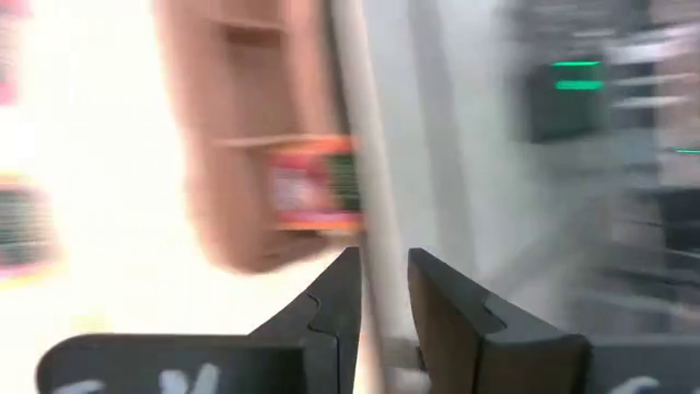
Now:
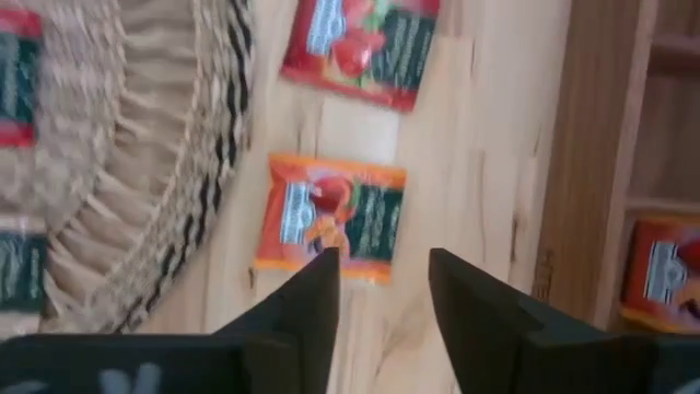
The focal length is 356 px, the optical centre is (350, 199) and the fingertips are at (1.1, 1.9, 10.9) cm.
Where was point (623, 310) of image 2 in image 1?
[279, 224]
